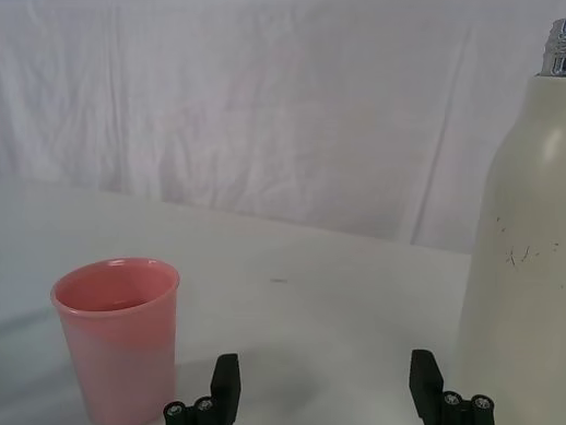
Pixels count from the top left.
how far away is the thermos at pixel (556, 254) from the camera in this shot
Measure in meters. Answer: 0.158 meters
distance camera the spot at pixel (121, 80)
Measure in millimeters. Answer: 730 millimeters
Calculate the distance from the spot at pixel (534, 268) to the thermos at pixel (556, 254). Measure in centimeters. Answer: 1.0 centimeters
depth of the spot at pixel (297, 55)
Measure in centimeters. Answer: 59.5 centimeters
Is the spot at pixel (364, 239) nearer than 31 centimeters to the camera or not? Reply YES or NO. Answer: NO
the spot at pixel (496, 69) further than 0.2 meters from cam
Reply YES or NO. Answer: YES
